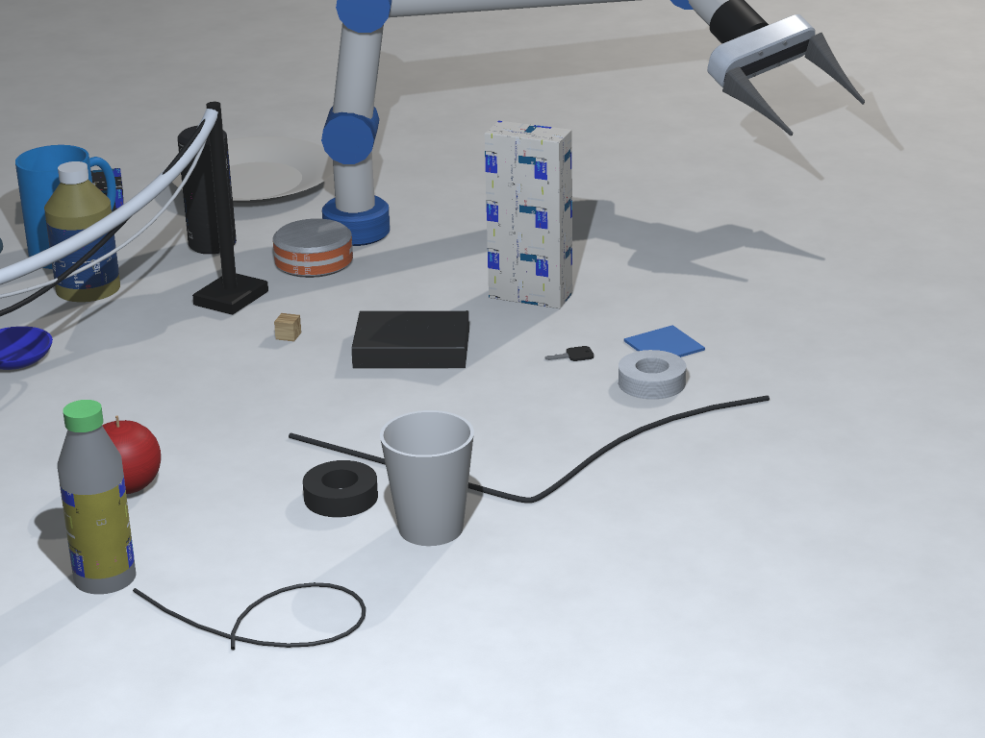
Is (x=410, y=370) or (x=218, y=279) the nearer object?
(x=410, y=370)

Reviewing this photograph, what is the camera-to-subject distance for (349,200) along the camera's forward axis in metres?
2.213

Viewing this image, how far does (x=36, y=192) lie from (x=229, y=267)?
23.8 centimetres

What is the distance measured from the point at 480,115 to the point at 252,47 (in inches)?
16.97

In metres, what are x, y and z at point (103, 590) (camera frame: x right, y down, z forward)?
(-0.315, 0.179, 1.632)

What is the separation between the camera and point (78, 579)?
5.365 ft

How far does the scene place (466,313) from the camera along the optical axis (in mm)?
2019

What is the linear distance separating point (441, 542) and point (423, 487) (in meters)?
0.061

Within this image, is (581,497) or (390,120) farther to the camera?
(390,120)

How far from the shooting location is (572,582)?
163.3 centimetres

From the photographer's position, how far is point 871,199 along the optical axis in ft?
7.573

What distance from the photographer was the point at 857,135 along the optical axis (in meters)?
2.485

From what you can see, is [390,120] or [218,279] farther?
[390,120]

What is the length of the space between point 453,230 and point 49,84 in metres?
0.753

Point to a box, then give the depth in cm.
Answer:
(411, 339), 197.1 cm

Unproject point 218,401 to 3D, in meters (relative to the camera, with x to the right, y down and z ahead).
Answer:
(-0.260, 0.031, 1.918)

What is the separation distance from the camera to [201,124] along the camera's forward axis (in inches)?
78.80

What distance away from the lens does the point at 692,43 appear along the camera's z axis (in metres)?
2.803
